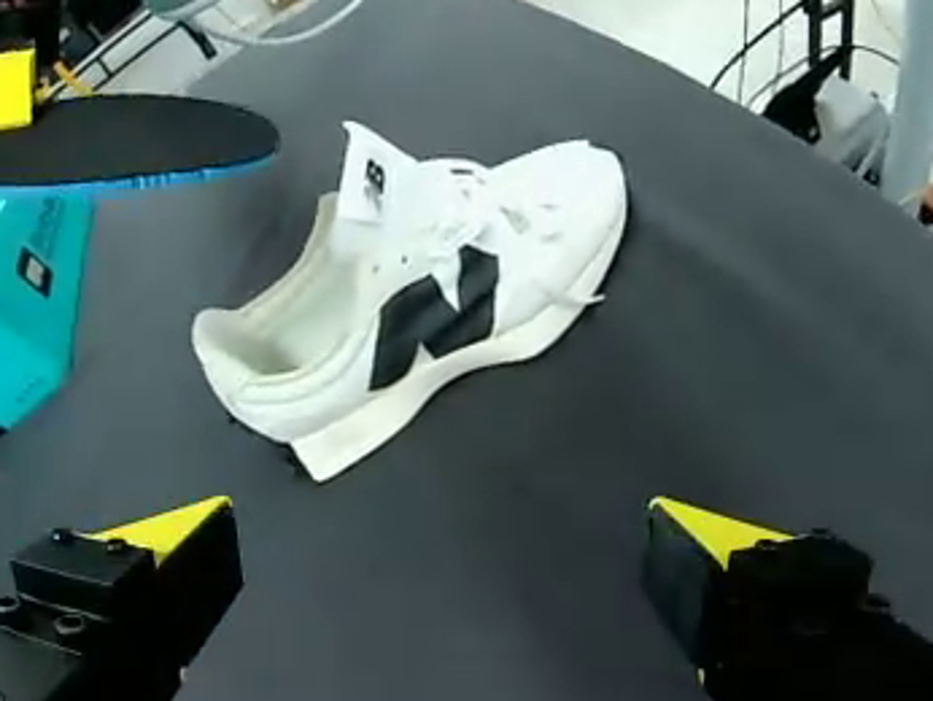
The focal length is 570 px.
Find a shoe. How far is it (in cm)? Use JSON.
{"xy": [443, 268], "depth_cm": 30.9}
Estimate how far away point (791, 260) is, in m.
0.312
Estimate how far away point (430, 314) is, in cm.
31.0
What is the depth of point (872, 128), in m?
0.878
